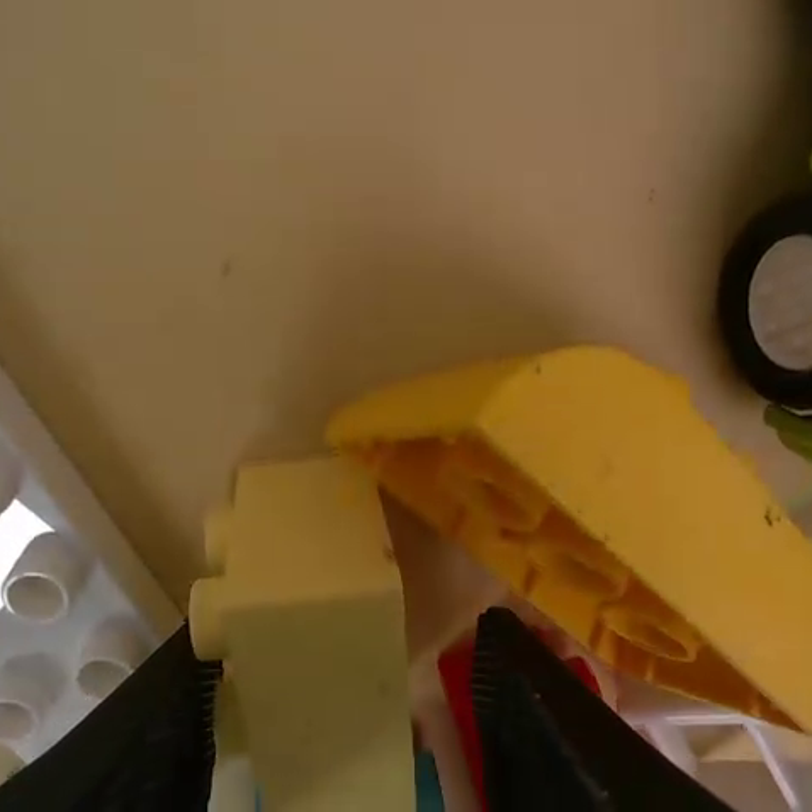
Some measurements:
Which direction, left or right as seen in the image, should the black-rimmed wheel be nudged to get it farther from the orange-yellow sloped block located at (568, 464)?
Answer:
right
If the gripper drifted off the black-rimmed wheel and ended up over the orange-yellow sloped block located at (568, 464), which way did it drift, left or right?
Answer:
left
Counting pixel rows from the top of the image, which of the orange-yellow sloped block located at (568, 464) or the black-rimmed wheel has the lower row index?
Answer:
the black-rimmed wheel
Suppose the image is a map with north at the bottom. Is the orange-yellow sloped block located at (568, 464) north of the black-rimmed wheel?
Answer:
yes
